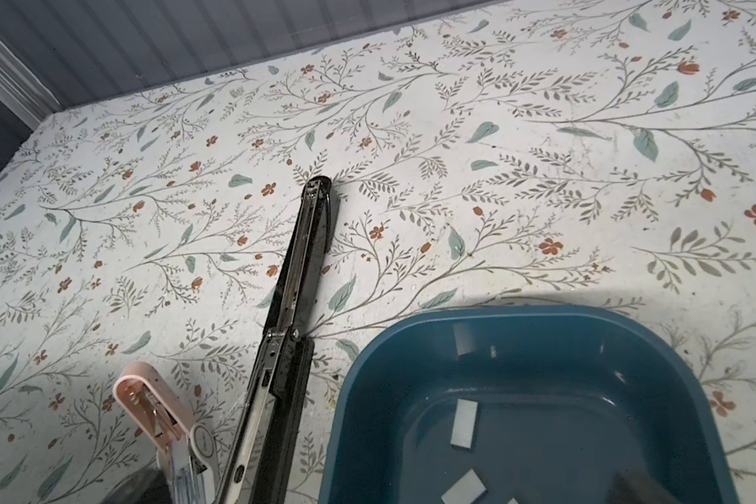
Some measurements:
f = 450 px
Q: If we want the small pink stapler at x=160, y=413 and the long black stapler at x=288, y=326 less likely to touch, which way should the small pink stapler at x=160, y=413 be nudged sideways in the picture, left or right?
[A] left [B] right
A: [A] left
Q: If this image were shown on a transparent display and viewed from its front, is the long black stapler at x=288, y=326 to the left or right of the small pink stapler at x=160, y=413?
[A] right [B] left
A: [A] right
